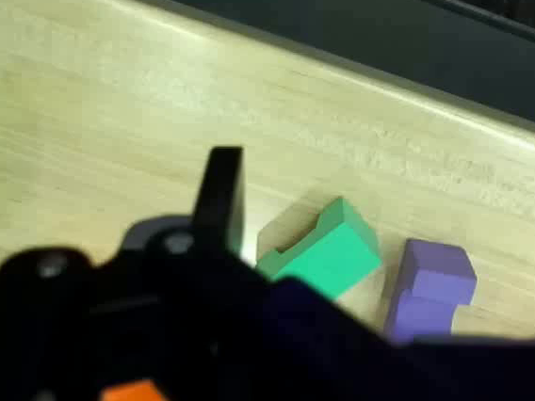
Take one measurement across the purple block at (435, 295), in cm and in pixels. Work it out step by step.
Physical size ≈ 4.6 cm
Endpoints: (395, 285), (469, 304)
Size in the image = √((469 - 395)² + (304 - 285)²) = 76 px
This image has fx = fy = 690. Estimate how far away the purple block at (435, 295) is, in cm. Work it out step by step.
Depth = focal length · physical size / size in the image = 690 · 4.6 / 76 = 41.8 cm
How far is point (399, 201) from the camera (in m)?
0.441
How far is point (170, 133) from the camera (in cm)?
43.2
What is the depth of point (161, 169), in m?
0.440
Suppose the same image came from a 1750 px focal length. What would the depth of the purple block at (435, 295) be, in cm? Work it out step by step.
Depth = focal length · physical size / size in the image = 1750 · 4.6 / 76 = 105.9 cm
